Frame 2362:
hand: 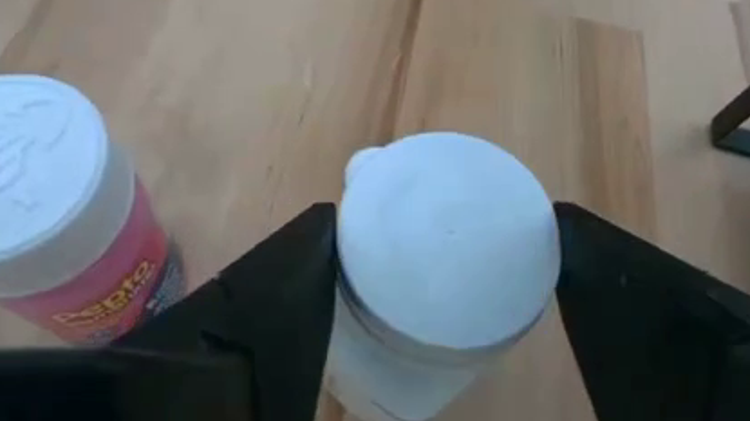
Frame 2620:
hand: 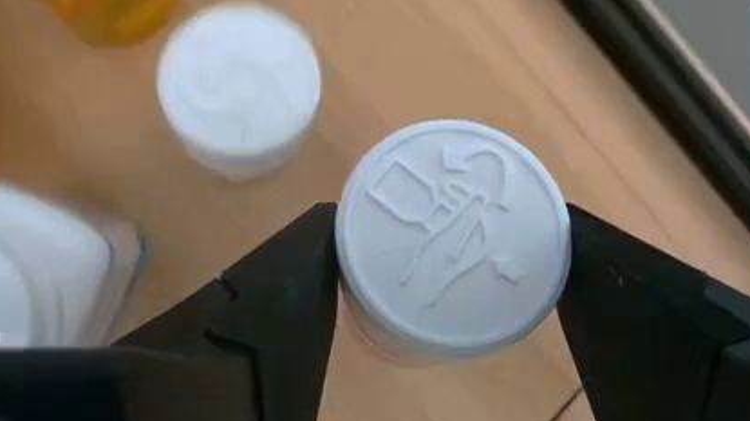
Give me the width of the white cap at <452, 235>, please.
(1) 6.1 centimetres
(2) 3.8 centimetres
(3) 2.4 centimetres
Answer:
2
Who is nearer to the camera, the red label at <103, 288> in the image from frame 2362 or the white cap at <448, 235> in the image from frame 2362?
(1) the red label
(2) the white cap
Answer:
2
